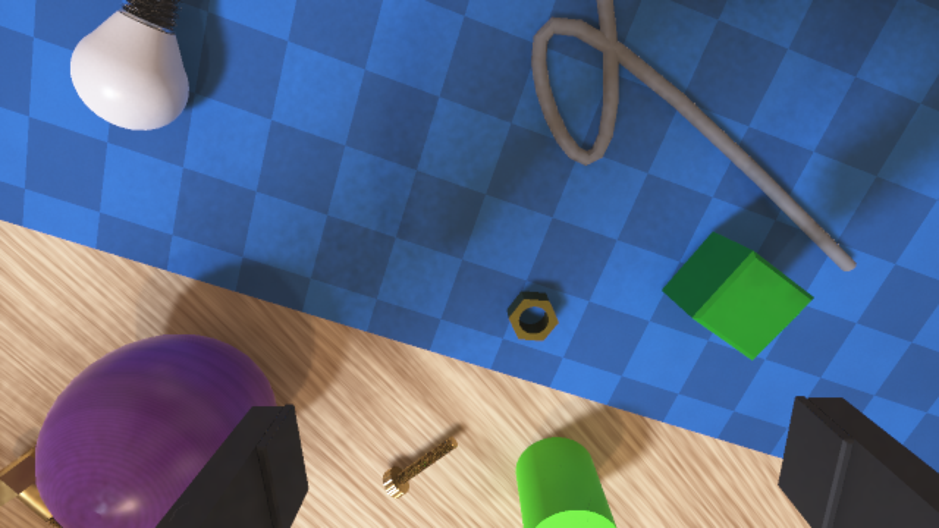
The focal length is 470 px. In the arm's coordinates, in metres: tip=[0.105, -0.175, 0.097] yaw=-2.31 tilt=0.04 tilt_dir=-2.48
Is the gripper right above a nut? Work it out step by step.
Nut: at (536, 327)
Going straight down, the gripper lands at: (511, 320)
Offset right in the picture ≈ 0.010 m
Offset up in the picture ≈ -0.005 m
Picture right, in the arm's axes = (cos(yaw), sin(yaw)) = (cos(-2.31), sin(-2.31)) = (-0.674, -0.739)
Picture up, in the arm's axes = (-sin(yaw), cos(yaw)) = (0.739, -0.674)
Move = offset right × picture right + offset up × picture up = 0.010 × (-0.674, -0.739) + (-0.005) × (0.739, -0.674) = (-0.010, -0.004) m
Goal = tip + move = (0.105, -0.175) + (-0.010, -0.004) = (0.095, -0.179) m
Length of the move = √((-0.010)² + (-0.004)²) = 0.011 m
Lined up (within 0.02 m)? 0.011 < 0.02, so yes
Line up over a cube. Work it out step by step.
Cube: at (737, 294)
Going straight down, the gripper lands at: (511, 320)
Offset right in the picture ≈ 0.069 m
Offset up in the picture ≈ 0.014 m
Picture right, in the arm's axes = (cos(yaw), sin(yaw)) = (cos(-2.31), sin(-2.31)) = (-0.674, -0.739)
Picture up, in the arm's axes = (-sin(yaw), cos(yaw)) = (0.739, -0.674)
Move = offset right × picture right + offset up × picture up = 0.069 × (-0.674, -0.739) + 0.014 × (0.739, -0.674) = (-0.036, -0.060) m
Goal = tip + move = (0.105, -0.175) + (-0.036, -0.060) = (0.069, -0.235) m
Length of the move = √((-0.036)² + (-0.060)²) = 0.070 m
Lined up to begin with (within 0.02 m)? 0.070 ≥ 0.02, so no
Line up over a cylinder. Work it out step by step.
Cylinder: at (561, 487)
Going straight down, the gripper lands at: (511, 320)
Offset right in the picture ≈ 0.016 m
Offset up in the picture ≈ -0.060 m
Picture right, in the arm's axes = (cos(yaw), sin(yaw)) = (cos(-2.31), sin(-2.31)) = (-0.674, -0.739)
Picture up, in the arm's axes = (-sin(yaw), cos(yaw)) = (0.739, -0.674)
Move = offset right × picture right + offset up × picture up = 0.016 × (-0.674, -0.739) + (-0.060) × (0.739, -0.674) = (-0.055, 0.029) m
Goal = tip + move = (0.105, -0.175) + (-0.055, 0.029) = (0.050, -0.146) m
Length of the move = √((-0.055)² + 0.029²) = 0.062 m
Lined up to begin with (within 0.02 m)? 0.062 ≥ 0.02, so no
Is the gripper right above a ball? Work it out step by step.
Ball: at (141, 429)
Going straight down, the gripper lands at: (511, 320)
Offset right in the picture ≈ -0.104 m
Offset up in the picture ≈ -0.006 m
Picture right, in the arm's axes = (cos(yaw), sin(yaw)) = (cos(-2.31), sin(-2.31)) = (-0.674, -0.739)
Picture up, in the arm's axes = (-sin(yaw), cos(yaw)) = (0.739, -0.674)
Move = offset right × picture right + offset up × picture up = -0.104 × (-0.674, -0.739) + (-0.006) × (0.739, -0.674) = (0.066, 0.081) m
Goal = tip + move = (0.105, -0.175) + (0.066, 0.081) = (0.171, -0.094) m
Length of the move = √(0.066² + 0.081²) = 0.104 m
Lined up (within 0.02 m)? 0.104 ≥ 0.02, so no
